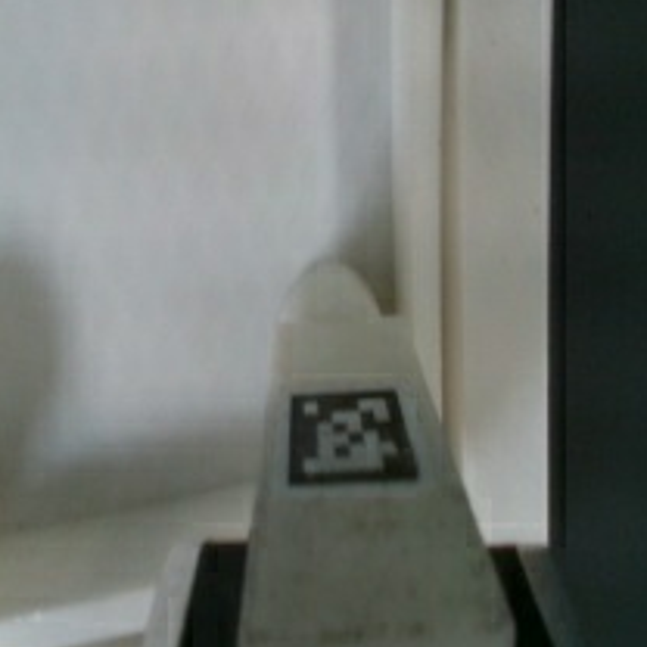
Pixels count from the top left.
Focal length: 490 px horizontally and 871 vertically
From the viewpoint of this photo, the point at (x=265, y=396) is 144 mm away.
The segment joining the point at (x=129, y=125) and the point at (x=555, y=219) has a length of 119 mm.
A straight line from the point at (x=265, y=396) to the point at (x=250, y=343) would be 10 mm long.
